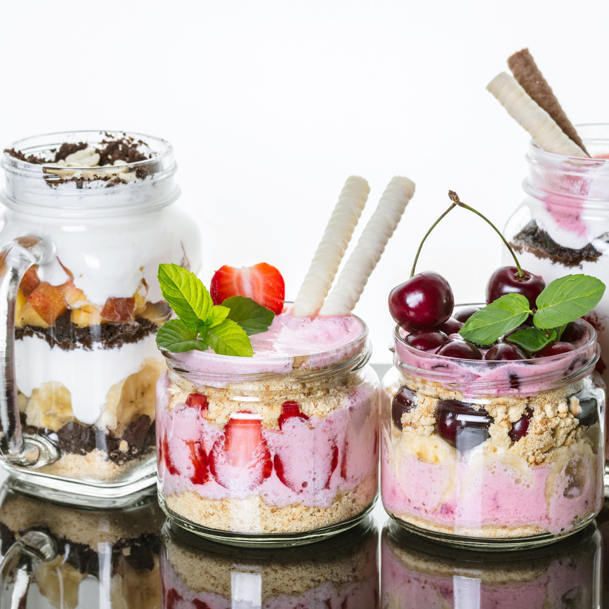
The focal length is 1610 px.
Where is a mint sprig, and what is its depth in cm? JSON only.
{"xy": [544, 319], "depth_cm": 54.8}
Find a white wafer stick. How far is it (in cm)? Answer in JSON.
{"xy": [331, 246], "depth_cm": 59.6}
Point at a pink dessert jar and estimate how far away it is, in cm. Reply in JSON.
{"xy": [493, 444], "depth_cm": 54.4}
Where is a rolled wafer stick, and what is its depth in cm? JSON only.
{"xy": [369, 246], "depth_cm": 59.1}
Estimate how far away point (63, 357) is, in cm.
59.4
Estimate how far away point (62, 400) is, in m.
0.598
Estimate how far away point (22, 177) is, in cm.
59.5
